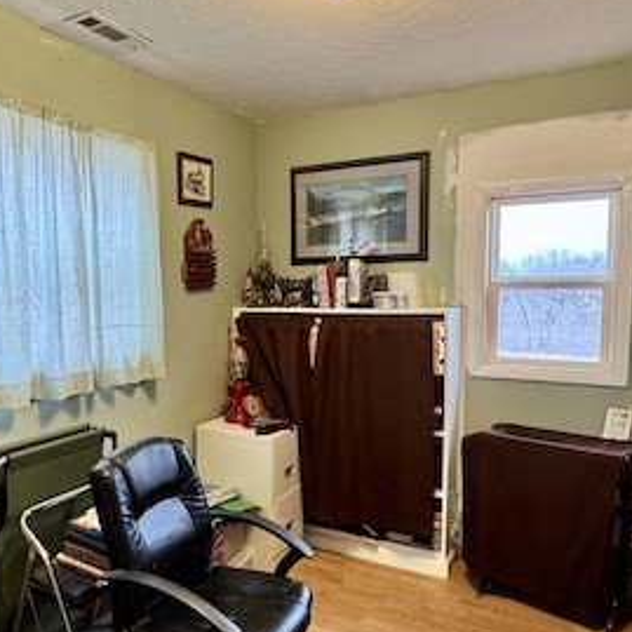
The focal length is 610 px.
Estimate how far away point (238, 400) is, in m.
3.385
